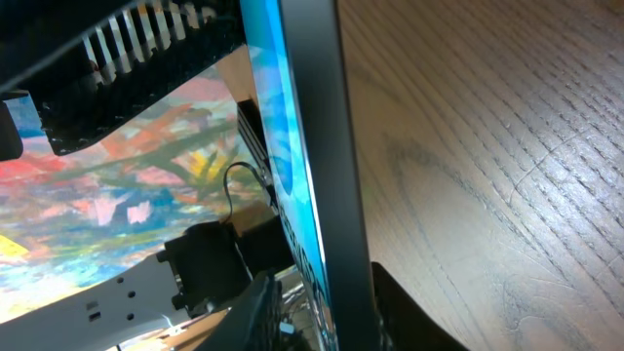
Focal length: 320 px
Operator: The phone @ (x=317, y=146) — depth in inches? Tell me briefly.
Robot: Roughly 1.8 inches from the viewpoint.
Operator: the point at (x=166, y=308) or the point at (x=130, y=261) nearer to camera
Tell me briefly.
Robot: Looks like the point at (x=166, y=308).
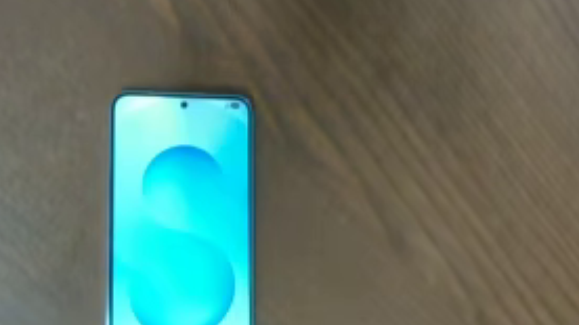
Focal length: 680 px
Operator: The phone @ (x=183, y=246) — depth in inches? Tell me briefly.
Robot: Roughly 13.4 inches from the viewpoint.
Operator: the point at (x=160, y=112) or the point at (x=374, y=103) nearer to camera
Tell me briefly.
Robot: Looks like the point at (x=160, y=112).
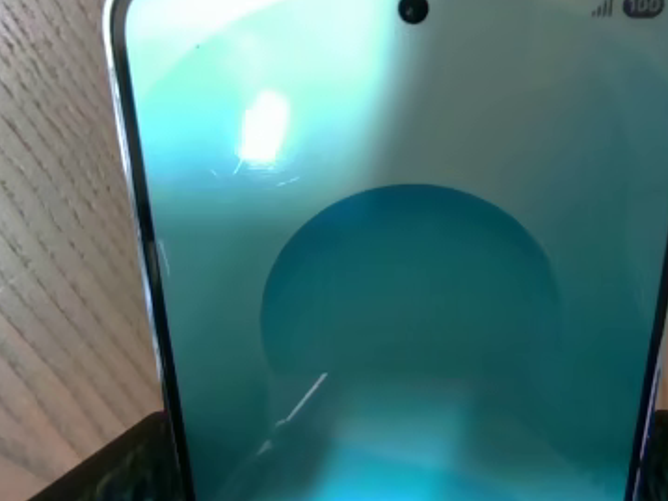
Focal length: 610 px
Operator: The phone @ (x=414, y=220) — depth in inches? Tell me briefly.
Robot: Roughly 3.0 inches from the viewpoint.
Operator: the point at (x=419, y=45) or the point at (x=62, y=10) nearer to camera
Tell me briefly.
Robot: Looks like the point at (x=419, y=45).
